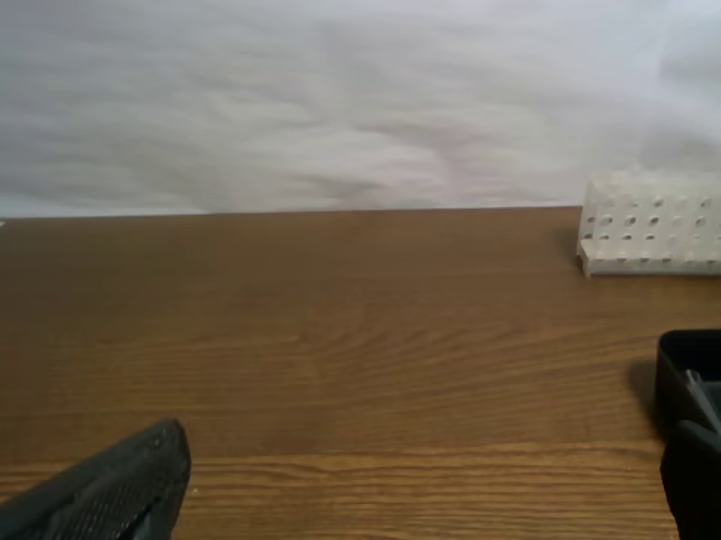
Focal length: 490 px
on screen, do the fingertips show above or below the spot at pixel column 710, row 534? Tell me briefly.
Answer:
In the camera image, the fingertips are above the spot at pixel column 710, row 534.
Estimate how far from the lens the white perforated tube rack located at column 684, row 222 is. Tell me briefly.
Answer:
Somewhere near 45.9 cm.
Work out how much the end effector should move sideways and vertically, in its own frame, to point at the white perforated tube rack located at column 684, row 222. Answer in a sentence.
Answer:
You'd move 23.7 cm to the right and 8.7 cm down.
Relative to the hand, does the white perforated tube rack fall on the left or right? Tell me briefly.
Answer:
Right, I think.
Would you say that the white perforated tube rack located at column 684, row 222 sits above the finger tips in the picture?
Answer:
Yes.
